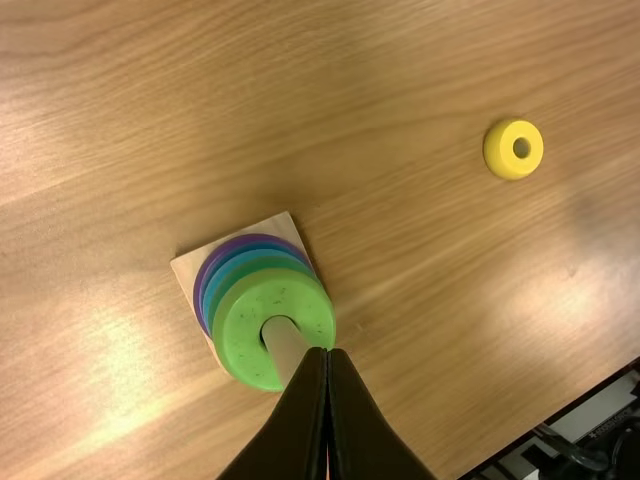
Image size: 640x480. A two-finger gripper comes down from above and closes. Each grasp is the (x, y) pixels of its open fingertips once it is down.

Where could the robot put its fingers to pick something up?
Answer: [[498, 109], [513, 192]]

